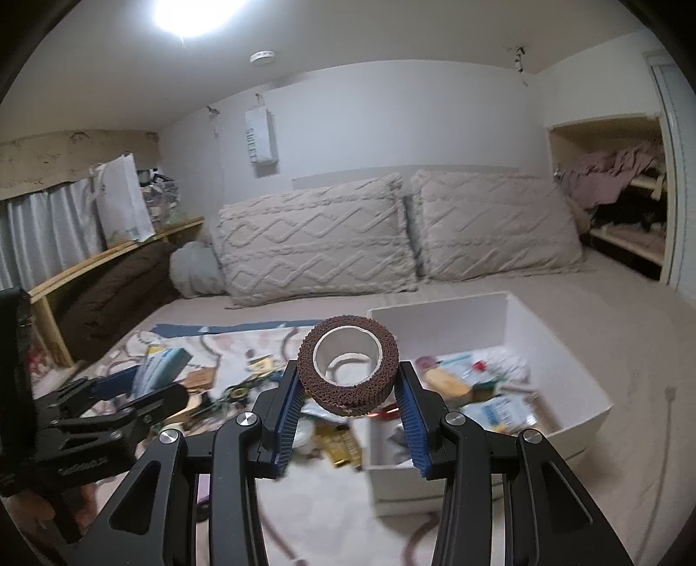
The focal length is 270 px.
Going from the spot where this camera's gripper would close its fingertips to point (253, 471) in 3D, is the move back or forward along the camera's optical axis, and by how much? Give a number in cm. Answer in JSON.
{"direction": "back", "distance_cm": 6.8}

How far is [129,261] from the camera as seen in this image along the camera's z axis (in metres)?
0.75

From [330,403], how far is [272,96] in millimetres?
1448

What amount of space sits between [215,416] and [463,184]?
0.95 metres

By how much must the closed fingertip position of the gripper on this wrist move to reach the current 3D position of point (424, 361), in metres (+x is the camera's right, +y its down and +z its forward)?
(0.124, 0.068, 0.306)

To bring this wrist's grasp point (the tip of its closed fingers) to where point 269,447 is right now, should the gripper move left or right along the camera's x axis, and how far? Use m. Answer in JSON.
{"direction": "left", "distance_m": 0.025}

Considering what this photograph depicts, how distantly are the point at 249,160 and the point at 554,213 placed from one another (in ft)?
4.62

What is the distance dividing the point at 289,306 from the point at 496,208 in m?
0.77

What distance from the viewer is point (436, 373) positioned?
0.40 m

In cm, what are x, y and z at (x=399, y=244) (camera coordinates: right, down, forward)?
(15.9, -17.8, 85.1)

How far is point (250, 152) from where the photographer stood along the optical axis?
1.05 meters

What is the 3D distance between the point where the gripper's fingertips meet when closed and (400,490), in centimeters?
16.1

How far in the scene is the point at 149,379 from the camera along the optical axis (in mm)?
130

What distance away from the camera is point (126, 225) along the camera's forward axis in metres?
0.77

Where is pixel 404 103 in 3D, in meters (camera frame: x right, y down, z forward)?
(0.254, -0.926, 1.006)

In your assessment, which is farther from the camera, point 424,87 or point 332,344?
point 424,87

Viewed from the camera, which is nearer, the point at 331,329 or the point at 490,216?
the point at 331,329

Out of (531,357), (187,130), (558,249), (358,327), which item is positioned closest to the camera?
(358,327)

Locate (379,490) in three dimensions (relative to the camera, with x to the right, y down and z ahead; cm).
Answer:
(2.7, 17.6, 20.2)

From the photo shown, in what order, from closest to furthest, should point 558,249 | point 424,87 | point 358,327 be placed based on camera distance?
point 358,327 → point 558,249 → point 424,87

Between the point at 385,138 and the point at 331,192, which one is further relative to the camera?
the point at 385,138

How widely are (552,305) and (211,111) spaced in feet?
5.53

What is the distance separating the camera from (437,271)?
2.718 feet

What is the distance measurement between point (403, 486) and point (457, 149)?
1.34 meters

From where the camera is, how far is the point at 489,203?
0.79 metres

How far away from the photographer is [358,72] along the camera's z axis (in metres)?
0.95

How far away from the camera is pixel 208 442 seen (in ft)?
0.22
